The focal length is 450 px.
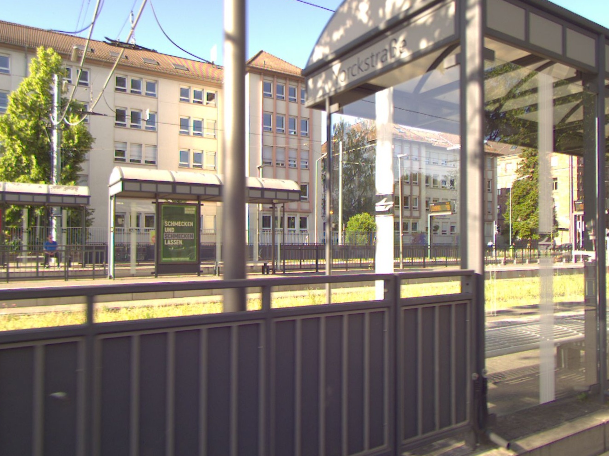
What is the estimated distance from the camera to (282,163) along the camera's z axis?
4576 cm

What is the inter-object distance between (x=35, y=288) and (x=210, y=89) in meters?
9.35

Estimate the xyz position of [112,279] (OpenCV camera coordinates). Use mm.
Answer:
(-5021, 1294, 11503)

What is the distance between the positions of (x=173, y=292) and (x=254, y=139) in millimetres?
34445

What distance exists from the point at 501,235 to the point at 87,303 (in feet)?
218

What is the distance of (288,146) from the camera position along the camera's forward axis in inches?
1820

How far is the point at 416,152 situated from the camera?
62.7 meters

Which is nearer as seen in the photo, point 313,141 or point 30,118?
point 30,118

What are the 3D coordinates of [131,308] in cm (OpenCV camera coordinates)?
(-357, 159, 911)

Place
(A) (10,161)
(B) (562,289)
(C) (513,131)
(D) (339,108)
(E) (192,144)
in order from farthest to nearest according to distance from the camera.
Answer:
(E) (192,144)
(A) (10,161)
(B) (562,289)
(C) (513,131)
(D) (339,108)

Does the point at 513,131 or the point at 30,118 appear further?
the point at 30,118

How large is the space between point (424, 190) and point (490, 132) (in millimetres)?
61336

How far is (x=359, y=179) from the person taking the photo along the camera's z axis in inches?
2117

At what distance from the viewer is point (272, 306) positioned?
369 inches

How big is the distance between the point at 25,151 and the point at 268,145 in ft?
72.5

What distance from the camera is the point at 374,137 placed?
3329mm

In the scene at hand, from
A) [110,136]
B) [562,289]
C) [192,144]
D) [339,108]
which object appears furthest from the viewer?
[192,144]

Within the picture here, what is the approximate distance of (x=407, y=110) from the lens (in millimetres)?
4921

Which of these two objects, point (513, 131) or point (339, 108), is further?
point (513, 131)

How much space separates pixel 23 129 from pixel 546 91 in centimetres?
3407

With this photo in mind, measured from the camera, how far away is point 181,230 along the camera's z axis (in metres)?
14.1

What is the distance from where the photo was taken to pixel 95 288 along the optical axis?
32.9 feet

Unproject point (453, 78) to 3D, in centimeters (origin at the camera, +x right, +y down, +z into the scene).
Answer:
(84, -82, 263)
